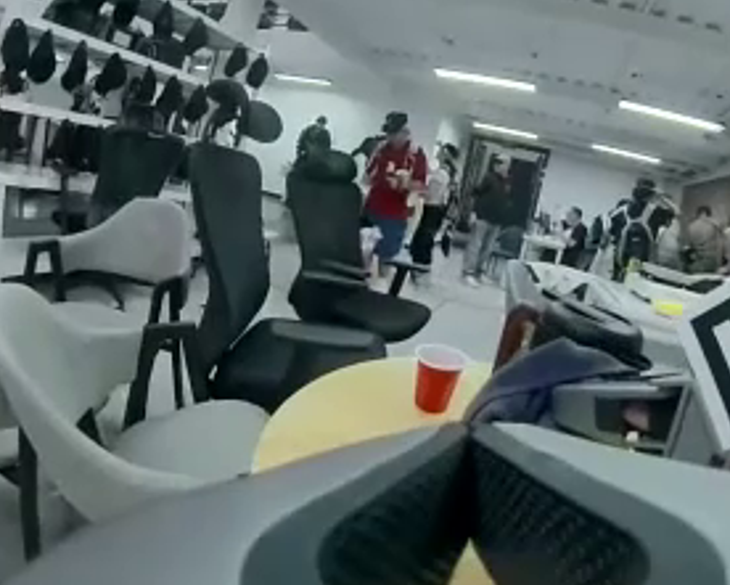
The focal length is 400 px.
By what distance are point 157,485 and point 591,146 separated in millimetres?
6054

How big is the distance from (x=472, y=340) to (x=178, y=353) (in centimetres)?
233.4

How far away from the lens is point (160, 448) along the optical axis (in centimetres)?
79.5

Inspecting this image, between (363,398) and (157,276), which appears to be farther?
(157,276)

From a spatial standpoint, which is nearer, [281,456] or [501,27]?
[281,456]

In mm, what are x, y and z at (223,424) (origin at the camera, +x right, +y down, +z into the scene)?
(-320, 296, 906)

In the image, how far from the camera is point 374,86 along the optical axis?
209.63 inches

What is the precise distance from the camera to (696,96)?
3264mm

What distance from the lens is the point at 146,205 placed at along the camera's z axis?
4.593 feet

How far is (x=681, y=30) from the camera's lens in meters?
2.157

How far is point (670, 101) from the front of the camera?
12.182 ft

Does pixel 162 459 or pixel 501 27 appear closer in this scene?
pixel 162 459

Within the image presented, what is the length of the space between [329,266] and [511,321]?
4.191 feet

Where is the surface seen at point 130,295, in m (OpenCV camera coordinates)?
(-1.592, 0.050, 2.683)

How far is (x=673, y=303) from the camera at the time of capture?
1167 millimetres

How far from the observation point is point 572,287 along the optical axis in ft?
8.812

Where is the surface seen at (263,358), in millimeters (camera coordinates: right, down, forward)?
(-300, 195, 1211)

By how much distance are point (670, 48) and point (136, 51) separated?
175.64 inches

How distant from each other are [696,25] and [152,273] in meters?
4.045

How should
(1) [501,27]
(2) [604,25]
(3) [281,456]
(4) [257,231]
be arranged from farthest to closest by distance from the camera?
(1) [501,27], (2) [604,25], (4) [257,231], (3) [281,456]

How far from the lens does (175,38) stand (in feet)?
8.037

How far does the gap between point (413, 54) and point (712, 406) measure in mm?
5961

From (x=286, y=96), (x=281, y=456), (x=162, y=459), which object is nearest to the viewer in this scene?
(x=281, y=456)
